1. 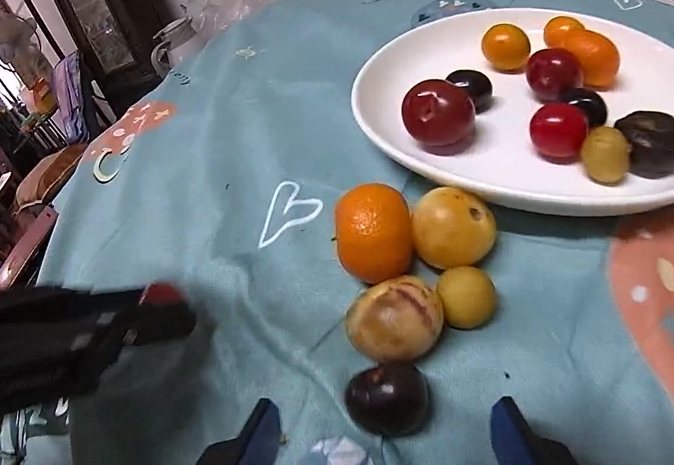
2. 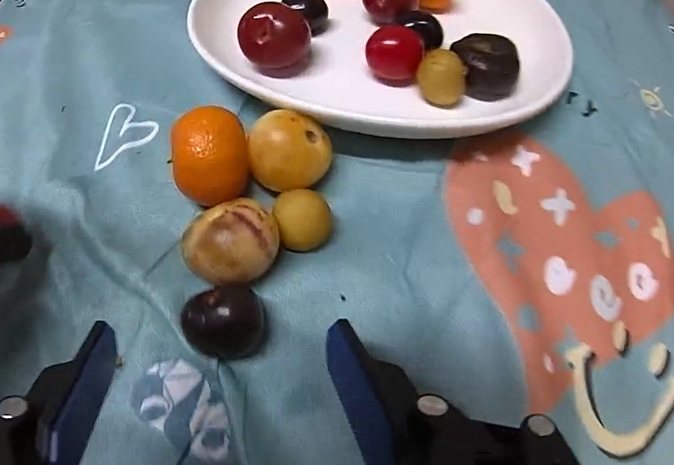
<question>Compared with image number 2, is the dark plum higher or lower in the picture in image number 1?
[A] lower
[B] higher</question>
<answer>A</answer>
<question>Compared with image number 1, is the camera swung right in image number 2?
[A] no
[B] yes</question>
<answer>B</answer>
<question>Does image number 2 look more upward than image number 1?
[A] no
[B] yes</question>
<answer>A</answer>
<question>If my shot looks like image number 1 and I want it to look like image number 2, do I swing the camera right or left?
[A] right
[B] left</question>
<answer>A</answer>
